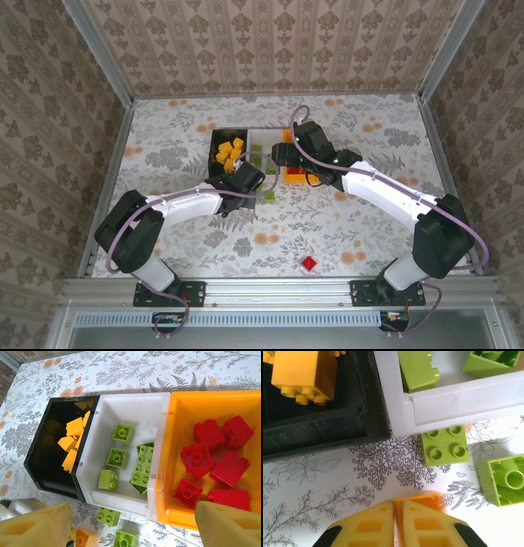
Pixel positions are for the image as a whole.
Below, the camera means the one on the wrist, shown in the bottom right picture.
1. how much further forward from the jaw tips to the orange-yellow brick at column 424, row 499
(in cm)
2.8 centimetres in the pointing direction.
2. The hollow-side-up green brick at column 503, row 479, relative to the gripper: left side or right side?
I'd say right.
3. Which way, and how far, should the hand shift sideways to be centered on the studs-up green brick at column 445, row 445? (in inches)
Roughly 1.3 inches to the right for the studs-up green brick at column 445, row 445.
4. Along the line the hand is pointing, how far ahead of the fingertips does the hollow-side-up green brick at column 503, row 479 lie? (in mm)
The hollow-side-up green brick at column 503, row 479: 18 millimetres.
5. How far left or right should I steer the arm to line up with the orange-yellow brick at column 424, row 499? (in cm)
My estimate is 2.2 centimetres to the right.
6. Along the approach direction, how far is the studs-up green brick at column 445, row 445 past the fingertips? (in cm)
Still 3.3 centimetres.
